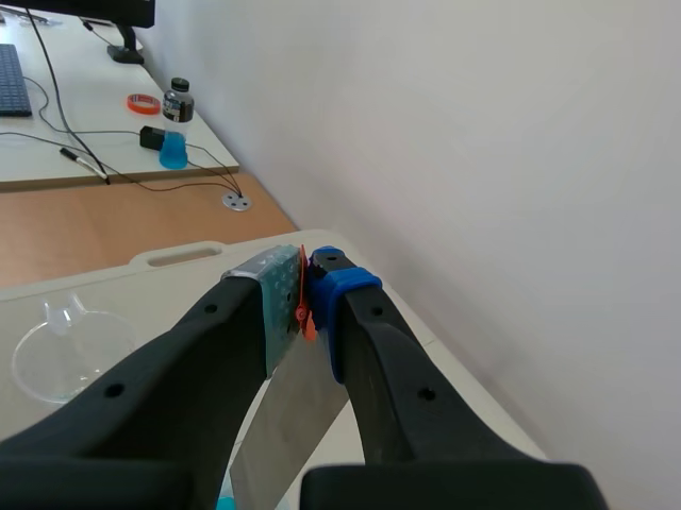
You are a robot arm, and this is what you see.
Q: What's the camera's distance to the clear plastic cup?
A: Maybe 36.8 cm.
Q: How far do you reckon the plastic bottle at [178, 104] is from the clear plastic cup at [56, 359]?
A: I'd say 73.2 cm.
